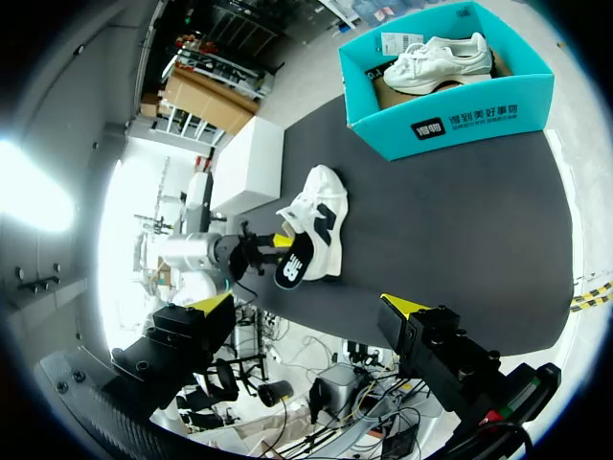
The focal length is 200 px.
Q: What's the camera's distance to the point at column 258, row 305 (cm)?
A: 72.8 cm
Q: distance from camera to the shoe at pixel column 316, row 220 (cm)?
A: 44.9 cm
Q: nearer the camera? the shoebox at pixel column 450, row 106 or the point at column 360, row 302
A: the shoebox at pixel column 450, row 106
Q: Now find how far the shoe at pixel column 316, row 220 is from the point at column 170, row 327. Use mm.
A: 399 mm
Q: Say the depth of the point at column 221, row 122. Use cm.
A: 317.1 cm
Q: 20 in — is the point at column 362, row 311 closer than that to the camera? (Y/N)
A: Y
